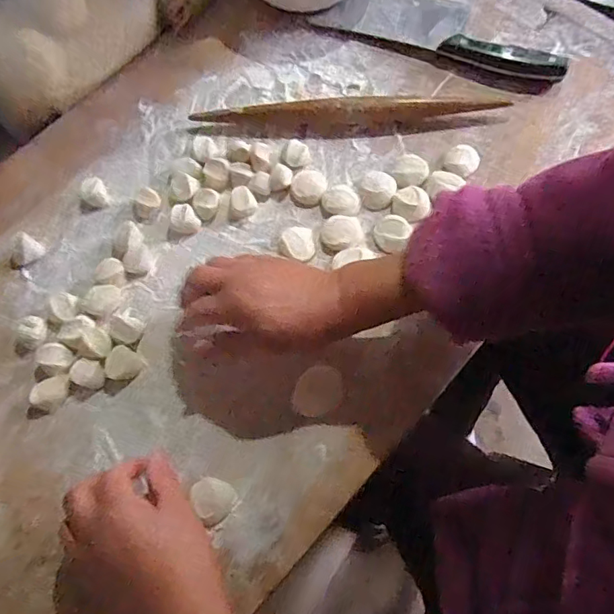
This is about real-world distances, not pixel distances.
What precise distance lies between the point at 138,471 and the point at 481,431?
33.58 inches

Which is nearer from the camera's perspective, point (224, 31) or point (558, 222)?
point (558, 222)

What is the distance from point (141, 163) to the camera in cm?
52.0

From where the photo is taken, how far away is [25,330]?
443mm

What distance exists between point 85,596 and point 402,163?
44.3cm

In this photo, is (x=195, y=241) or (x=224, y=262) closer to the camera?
(x=224, y=262)

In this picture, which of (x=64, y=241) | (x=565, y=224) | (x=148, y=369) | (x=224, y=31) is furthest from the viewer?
(x=224, y=31)

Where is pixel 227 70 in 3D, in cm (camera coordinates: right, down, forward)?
(-8.5, -25.3, 55.2)

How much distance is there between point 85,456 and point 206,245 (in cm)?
21.2

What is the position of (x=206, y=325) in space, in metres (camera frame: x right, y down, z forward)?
(-0.078, 0.014, 0.393)

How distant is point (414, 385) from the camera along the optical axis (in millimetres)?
425

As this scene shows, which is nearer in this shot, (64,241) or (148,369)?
(148,369)

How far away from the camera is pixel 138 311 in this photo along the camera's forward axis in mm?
462

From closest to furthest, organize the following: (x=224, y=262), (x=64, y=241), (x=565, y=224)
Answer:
(x=565, y=224) → (x=224, y=262) → (x=64, y=241)

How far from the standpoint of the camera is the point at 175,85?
546 millimetres

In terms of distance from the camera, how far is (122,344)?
44.5cm

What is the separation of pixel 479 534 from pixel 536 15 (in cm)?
57.3

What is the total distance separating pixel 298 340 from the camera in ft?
1.224

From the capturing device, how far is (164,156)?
0.523 meters

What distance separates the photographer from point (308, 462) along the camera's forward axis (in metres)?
0.407

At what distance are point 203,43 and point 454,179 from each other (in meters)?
0.313

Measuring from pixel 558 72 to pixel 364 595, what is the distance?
0.876 m

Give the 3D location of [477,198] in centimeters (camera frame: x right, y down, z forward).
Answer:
(11.4, -7.2, 33.8)
